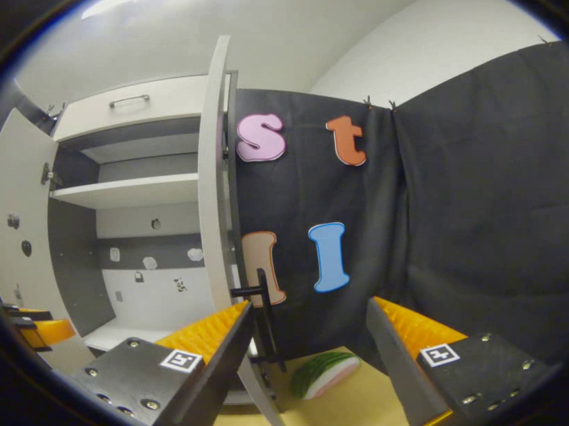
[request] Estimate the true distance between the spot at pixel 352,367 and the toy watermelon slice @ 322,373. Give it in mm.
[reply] 120 mm
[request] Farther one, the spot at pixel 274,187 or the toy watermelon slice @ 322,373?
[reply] The spot at pixel 274,187
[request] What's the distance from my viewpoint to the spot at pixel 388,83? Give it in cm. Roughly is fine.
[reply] 112 cm
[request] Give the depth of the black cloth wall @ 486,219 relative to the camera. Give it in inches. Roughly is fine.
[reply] 23 in
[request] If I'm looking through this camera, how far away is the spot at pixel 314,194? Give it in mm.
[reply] 894 mm
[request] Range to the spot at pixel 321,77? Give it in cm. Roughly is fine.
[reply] 193 cm
